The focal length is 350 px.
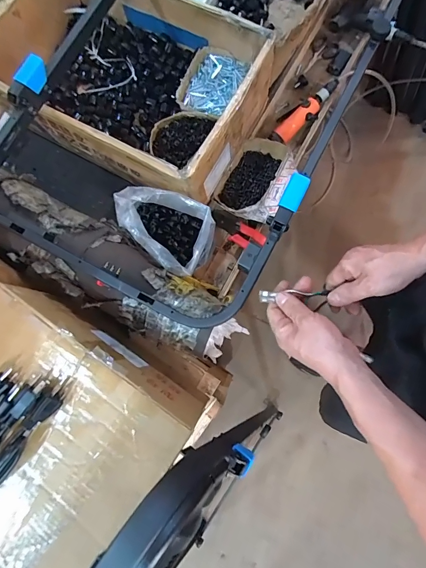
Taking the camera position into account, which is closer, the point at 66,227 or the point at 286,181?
the point at 66,227

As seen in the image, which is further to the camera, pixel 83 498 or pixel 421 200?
pixel 421 200

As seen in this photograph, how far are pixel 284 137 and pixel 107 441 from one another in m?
0.71

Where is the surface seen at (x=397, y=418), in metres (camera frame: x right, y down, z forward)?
(0.206, 0.148, 0.397)

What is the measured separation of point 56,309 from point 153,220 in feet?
0.84

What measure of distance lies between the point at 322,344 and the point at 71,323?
36.1cm

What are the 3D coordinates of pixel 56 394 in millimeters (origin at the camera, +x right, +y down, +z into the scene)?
(-201, 140, 467)

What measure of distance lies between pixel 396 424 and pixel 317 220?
109.7 cm

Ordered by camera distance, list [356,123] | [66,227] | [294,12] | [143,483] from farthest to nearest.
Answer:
[356,123] > [294,12] > [66,227] > [143,483]

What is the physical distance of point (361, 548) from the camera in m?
1.28

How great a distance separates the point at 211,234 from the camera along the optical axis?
25.45 inches

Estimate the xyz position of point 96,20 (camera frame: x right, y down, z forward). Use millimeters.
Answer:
(-283, -642, 812)

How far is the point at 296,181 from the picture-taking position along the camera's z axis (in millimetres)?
490

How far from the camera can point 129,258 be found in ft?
1.95

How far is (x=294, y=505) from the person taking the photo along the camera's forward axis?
4.368 ft

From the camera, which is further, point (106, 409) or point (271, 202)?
point (271, 202)

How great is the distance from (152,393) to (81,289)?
8.24 inches

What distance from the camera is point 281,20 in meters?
0.83

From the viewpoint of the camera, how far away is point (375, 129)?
4.782 feet

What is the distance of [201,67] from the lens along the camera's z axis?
2.460ft

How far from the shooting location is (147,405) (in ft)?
1.51

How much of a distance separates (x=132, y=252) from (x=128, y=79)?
47.4 centimetres

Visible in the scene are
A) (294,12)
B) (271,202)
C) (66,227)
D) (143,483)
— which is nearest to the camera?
(143,483)
